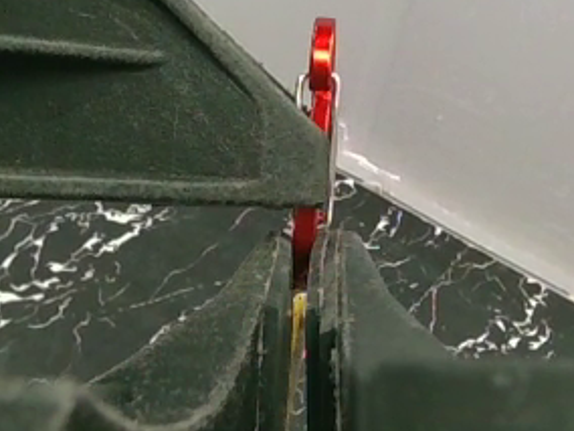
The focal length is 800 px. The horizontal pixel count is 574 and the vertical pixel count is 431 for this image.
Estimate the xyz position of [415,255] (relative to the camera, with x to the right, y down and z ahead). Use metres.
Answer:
(0.121, 0.037, 0.744)

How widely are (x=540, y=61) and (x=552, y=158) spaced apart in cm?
9.2

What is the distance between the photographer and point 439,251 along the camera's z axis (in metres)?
0.751

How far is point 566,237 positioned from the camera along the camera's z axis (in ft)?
2.435

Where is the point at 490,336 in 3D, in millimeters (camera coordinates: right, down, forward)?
(174, 103, 678)

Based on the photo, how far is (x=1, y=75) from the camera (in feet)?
0.422

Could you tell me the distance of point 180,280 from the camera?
67.6 centimetres

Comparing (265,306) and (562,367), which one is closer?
(562,367)

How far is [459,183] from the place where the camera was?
783 millimetres

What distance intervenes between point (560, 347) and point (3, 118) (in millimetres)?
631

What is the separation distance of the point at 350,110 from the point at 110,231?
27.6 cm

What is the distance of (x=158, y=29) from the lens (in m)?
0.130

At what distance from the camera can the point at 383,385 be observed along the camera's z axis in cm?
4.1

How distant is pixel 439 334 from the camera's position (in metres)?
0.672

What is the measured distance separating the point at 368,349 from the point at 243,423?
19mm

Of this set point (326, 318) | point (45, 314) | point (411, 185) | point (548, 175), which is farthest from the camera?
point (411, 185)

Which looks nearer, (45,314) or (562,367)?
(562,367)

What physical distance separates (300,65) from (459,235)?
0.243m

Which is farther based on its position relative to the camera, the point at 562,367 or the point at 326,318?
the point at 326,318

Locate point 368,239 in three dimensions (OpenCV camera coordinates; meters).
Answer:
(0.078, 0.022, 0.752)

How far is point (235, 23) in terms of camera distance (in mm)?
858

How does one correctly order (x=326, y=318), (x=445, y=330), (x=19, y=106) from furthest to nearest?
(x=445, y=330)
(x=19, y=106)
(x=326, y=318)

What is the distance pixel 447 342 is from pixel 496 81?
24.0 centimetres
